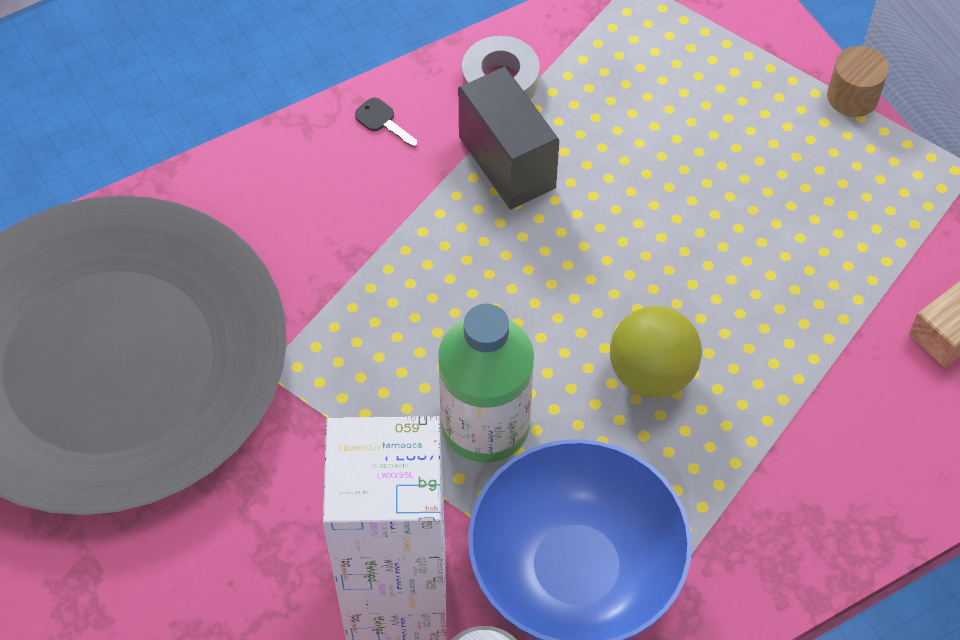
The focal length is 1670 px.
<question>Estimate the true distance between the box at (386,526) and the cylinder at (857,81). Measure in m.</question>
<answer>0.60 m.</answer>
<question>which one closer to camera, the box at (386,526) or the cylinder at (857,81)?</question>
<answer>The box.</answer>
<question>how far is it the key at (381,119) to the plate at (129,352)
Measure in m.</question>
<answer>0.28 m.</answer>
